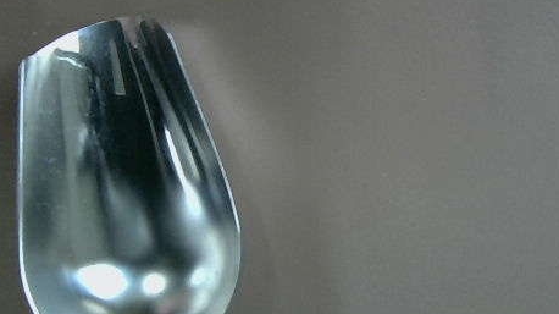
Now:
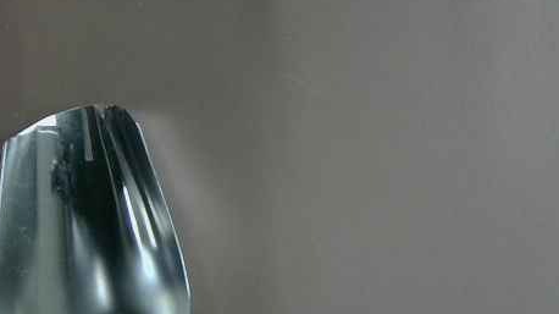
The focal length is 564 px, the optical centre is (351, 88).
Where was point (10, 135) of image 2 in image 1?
[27, 53]
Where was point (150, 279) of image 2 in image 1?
[195, 214]
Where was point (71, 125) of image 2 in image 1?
[96, 42]
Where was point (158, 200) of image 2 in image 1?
[198, 126]
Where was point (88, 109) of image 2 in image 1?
[114, 24]
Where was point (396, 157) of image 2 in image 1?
[476, 70]
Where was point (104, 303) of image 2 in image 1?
[146, 242]
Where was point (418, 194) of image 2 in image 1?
[502, 115]
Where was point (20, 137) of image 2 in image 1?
[39, 56]
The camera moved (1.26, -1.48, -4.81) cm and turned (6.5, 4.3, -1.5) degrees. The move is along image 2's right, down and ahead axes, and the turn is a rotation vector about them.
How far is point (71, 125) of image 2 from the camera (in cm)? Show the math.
Same point in image 1: (96, 42)
Lens distortion: small
With the camera's turn undone = (96, 42) rotated by (-6.5, -4.3, 1.5) degrees = (45, 98)
Shift in y = 98 - 125 = -27 px
Pixels from centre = 98 - 88 = 10 px
Depth = (focal length * move down - pixels from centre * move ahead) / shift = (564 * (-1.48) - 10 * (-4.81)) / (-27) = (-834.72 - (-48.1)) / (-27) = -786.62 / (-27) = 29.1 cm
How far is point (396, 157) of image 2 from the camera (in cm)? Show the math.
Same point in image 1: (476, 70)
Lens distortion: small
With the camera's turn undone = (476, 70) rotated by (-6.5, -4.3, 1.5) degrees = (432, 137)
Shift in x = 432 - 396 = 36 px
Pixels from centre = 432 - 351 = 81 px
Depth = (focal length * move right - pixels from centre * move ahead) / shift = (564 * 1.26 - 81 * (-4.81)) / 36 = (710.64 - (-389.61)) / 36 = 1100.25 / 36 = 30.6 cm
